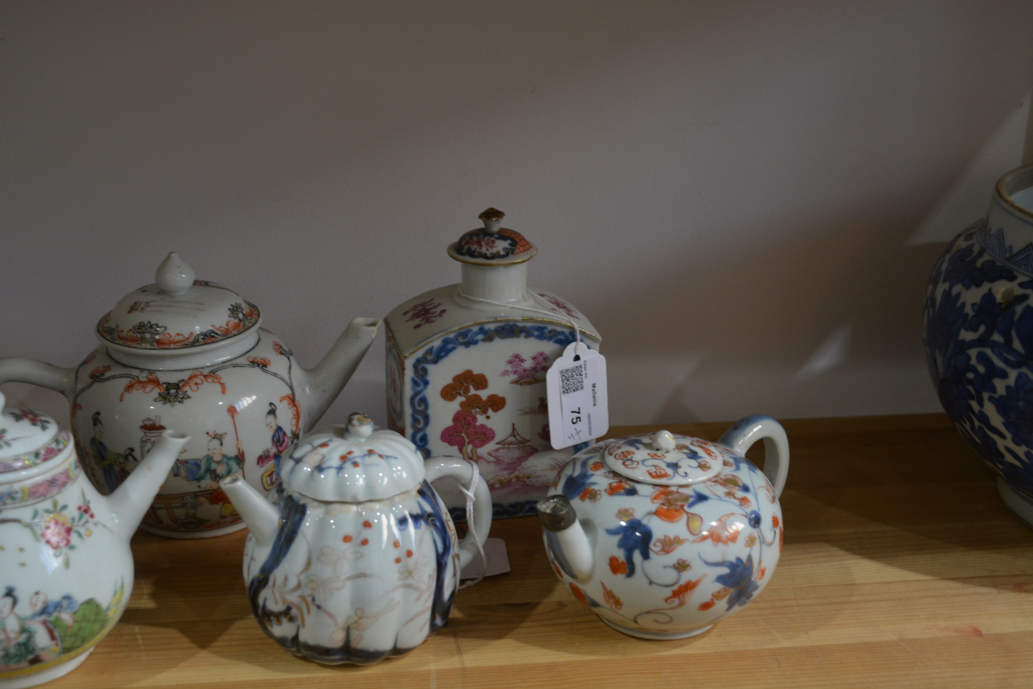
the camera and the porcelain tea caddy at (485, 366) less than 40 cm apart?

no

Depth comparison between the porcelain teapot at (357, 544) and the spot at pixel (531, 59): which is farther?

the spot at pixel (531, 59)

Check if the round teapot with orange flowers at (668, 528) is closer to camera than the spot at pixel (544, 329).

yes

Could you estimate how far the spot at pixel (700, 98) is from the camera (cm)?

64.4 cm

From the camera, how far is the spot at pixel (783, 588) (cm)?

55.8 cm

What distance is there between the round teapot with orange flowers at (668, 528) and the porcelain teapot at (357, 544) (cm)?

12.0 cm

